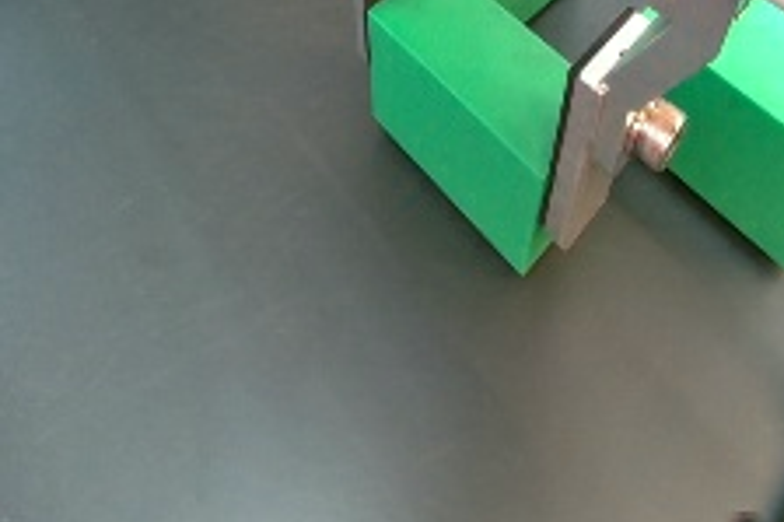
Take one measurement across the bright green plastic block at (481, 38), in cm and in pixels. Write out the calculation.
Actual size: about 5.2 cm
Edge pixels: (371, 22), (554, 50)
Size in the image = sqrt((554 - 371)^2 + (50 - 22)^2) = 185 px
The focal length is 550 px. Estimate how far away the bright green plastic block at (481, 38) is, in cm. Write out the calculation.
Depth = focal length * actual size / size in the image = 550 * 5.2 / 185 = 15.5 cm
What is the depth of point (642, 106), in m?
0.108
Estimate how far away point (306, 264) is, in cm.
14.9
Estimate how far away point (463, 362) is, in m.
0.139
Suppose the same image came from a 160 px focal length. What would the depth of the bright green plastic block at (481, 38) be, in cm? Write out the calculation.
Depth = focal length * actual size / size in the image = 160 * 5.2 / 185 = 4.5 cm
